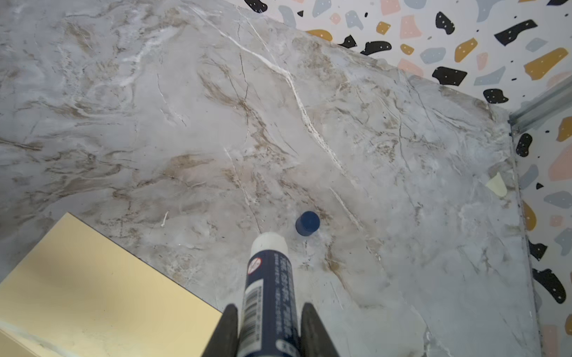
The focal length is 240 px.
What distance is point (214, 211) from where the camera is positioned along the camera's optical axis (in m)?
0.292

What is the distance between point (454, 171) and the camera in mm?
396

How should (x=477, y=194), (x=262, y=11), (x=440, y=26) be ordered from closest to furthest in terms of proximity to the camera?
(x=477, y=194), (x=440, y=26), (x=262, y=11)

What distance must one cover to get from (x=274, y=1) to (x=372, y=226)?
0.423 meters

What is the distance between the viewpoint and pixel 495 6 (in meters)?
0.380

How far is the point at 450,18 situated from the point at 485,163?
230 millimetres

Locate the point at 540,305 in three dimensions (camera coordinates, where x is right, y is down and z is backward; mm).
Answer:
(381, 179, -382)

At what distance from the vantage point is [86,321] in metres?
0.222

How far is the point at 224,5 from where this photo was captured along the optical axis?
442mm

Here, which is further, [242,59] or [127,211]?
[242,59]

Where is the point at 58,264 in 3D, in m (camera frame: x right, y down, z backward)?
(-0.245, 0.087, -0.234)

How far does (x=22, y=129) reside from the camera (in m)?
0.279

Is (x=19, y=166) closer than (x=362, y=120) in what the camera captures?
Yes

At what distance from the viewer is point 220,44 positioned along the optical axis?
402mm

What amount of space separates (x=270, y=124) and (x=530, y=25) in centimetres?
41.7

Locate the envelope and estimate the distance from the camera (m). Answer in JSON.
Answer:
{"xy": [65, 300], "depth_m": 0.224}

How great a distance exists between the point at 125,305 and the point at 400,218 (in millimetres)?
354

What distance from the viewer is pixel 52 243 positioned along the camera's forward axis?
0.240 meters
